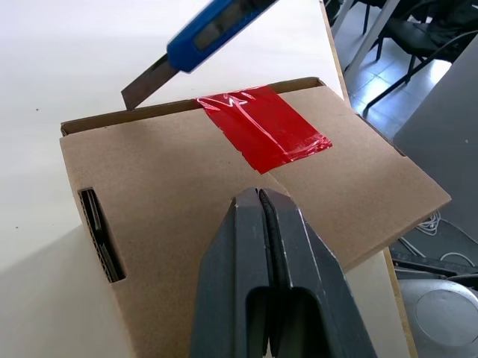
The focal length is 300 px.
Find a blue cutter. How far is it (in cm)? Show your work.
Position in the image: (222, 19)
Opposite edges: (182, 30), (205, 58)
Apparent size = √((205 - 182)² + (58 - 30)²) = 36 px
True size ≈ 1.4 cm
Distance from the camera = focal length · true size / apparent size = 300 · 1.4 / 36 = 11.7 cm
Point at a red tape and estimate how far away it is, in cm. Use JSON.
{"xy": [264, 128], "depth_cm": 14.4}
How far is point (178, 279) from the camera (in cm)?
8.7
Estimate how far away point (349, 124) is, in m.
0.163
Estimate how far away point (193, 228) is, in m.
0.102
